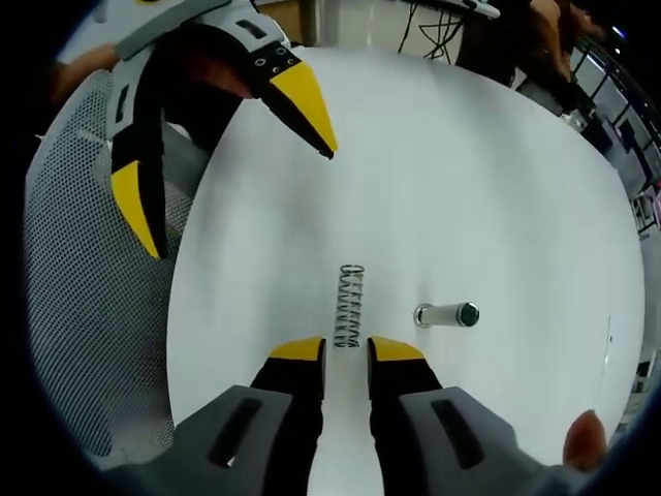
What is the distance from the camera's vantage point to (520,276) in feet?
0.45

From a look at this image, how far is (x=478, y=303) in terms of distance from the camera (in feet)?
0.44

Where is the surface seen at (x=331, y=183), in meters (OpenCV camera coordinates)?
(-0.006, -0.048, 0.164)

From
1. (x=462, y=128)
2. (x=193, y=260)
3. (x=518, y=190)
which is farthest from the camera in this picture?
(x=462, y=128)

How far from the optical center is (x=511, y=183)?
0.17 m

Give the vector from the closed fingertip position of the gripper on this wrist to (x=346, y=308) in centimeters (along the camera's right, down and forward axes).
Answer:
(0.1, -2.3, 0.8)

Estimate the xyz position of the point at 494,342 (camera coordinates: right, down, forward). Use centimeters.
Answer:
(11.7, 7.2, 12.3)

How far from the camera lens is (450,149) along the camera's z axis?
0.586 ft

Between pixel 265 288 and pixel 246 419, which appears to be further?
pixel 265 288

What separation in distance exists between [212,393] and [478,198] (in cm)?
26.4

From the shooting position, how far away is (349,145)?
177mm

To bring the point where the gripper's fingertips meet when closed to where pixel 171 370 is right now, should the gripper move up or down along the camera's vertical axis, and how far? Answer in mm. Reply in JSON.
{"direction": "down", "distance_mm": 37}

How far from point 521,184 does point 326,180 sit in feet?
0.68

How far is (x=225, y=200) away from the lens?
0.16 meters

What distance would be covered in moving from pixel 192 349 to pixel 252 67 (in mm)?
181

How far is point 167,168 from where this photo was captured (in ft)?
0.51

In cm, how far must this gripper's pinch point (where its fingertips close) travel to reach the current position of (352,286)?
3.9

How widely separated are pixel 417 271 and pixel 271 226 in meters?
0.11

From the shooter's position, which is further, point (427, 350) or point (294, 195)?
point (294, 195)

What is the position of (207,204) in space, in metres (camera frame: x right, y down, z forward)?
(-0.111, -0.036, 0.160)

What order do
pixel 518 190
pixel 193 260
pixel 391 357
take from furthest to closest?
pixel 518 190
pixel 193 260
pixel 391 357

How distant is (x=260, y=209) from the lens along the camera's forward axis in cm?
15.7

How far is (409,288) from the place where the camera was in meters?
0.14

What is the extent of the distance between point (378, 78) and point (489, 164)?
175 millimetres

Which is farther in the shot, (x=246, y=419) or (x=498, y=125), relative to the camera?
(x=498, y=125)

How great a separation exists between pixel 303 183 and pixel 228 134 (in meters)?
0.11

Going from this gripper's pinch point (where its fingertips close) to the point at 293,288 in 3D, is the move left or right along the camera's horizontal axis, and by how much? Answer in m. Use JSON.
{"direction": "left", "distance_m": 0.033}
